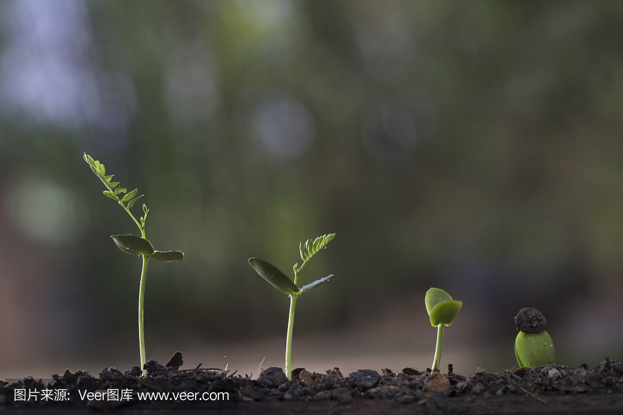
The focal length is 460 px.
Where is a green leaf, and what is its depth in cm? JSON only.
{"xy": [273, 275], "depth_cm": 15.9}
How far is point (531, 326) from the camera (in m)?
0.178
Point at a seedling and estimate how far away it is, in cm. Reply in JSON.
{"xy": [133, 240], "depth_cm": 15.2}
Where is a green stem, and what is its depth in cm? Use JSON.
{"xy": [140, 314], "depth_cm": 16.2}
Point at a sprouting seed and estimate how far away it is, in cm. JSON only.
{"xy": [440, 317], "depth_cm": 15.5}
